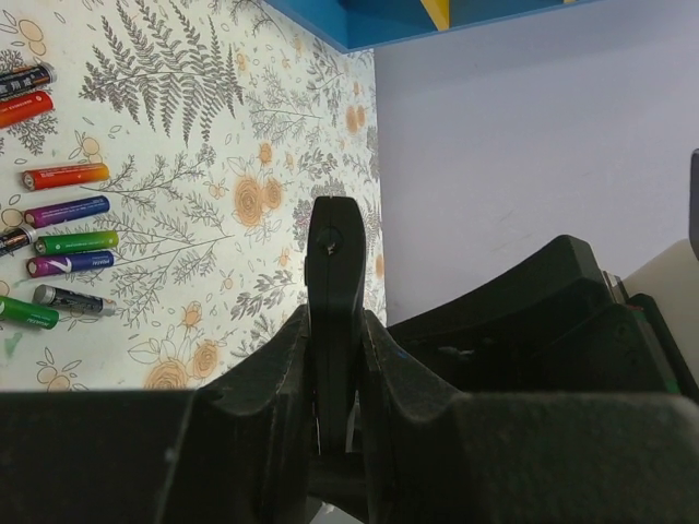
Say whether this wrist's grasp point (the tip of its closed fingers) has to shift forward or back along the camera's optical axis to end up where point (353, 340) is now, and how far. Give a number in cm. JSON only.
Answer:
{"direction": "back", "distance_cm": 4.5}

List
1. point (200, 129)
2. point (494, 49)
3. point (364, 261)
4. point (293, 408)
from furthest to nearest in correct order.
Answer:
point (494, 49)
point (200, 129)
point (364, 261)
point (293, 408)

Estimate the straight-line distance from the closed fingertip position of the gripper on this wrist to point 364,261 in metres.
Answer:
0.055

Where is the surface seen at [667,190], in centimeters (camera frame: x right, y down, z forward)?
(46.3, -10.7, 59.9)

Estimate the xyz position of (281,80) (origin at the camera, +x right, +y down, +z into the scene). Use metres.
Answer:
(-0.060, -0.188, 0.431)

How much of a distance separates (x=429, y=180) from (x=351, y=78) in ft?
0.736

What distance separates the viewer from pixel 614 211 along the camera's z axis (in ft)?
2.064

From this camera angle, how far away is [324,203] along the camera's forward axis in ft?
0.343

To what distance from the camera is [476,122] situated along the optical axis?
686 millimetres

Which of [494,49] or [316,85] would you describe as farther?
[494,49]

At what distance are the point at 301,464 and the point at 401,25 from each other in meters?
0.557

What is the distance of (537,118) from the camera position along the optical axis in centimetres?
65.1

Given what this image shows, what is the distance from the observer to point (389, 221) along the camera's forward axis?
0.769 meters

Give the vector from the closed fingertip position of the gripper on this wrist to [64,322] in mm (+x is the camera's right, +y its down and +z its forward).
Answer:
(-149, 13, 81)

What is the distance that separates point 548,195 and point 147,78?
590mm

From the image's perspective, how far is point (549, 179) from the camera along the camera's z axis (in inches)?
25.86

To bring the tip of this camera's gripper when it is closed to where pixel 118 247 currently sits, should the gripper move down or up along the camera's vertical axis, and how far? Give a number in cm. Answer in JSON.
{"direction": "up", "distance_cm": 2.9}

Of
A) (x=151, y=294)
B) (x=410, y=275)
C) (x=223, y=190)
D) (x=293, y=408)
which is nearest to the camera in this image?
(x=293, y=408)

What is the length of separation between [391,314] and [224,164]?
0.514 metres

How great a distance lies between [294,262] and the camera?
1.505 feet

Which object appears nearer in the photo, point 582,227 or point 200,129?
point 200,129

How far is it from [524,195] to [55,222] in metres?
0.639

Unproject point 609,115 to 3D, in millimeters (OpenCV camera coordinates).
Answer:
(390, -218, 613)

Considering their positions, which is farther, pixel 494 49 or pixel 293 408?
pixel 494 49

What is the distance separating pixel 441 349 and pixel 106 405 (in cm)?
14.2

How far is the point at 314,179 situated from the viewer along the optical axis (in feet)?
1.637

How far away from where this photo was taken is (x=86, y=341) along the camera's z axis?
0.242 meters
